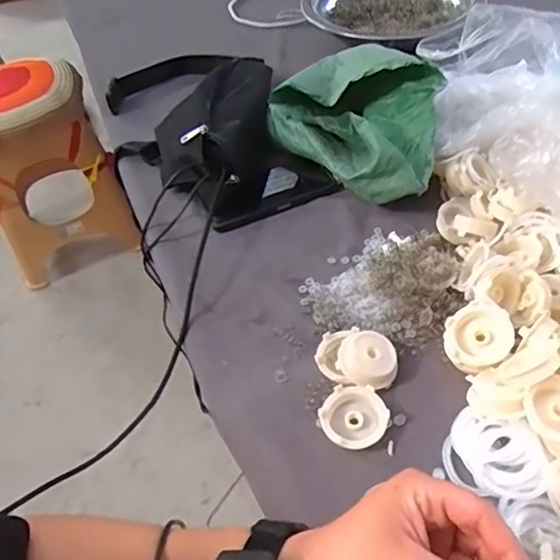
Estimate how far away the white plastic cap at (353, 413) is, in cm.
47.0
